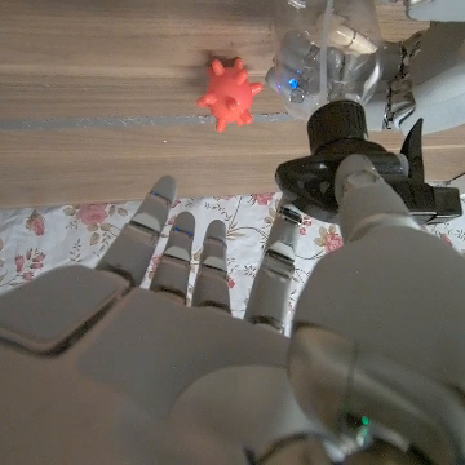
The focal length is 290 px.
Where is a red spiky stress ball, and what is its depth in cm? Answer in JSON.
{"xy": [227, 91], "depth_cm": 29.0}
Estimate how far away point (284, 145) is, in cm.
48.6
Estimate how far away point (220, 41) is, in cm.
28.6
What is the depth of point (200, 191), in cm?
61.5
